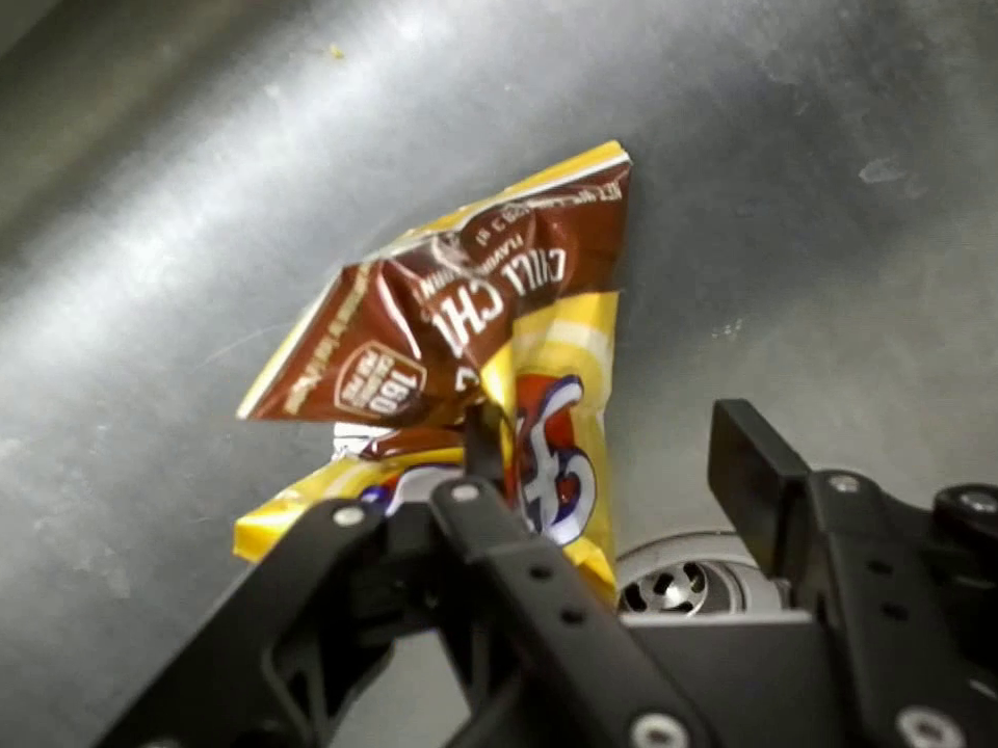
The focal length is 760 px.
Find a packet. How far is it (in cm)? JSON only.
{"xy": [465, 320], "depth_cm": 17.0}
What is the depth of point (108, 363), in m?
0.226
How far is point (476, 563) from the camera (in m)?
0.099
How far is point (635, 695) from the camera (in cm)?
7.3
